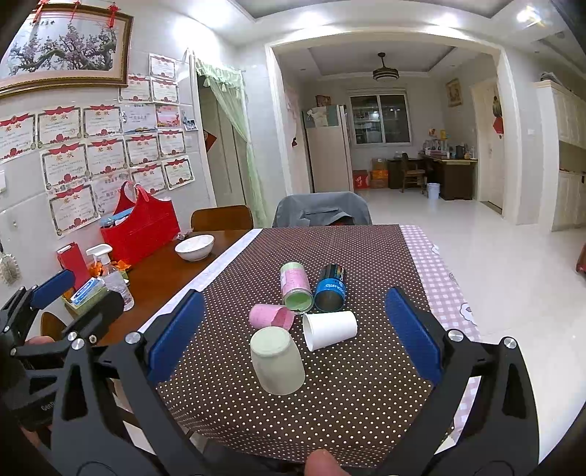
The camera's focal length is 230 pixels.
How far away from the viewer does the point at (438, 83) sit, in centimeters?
361.5 centimeters
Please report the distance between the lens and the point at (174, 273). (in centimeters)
73.0 centimeters
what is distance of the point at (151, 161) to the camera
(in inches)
45.7 inches
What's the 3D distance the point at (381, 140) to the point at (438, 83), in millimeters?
2129 millimeters
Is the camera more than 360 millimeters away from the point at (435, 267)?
yes
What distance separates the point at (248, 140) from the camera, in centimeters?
243.1 centimeters
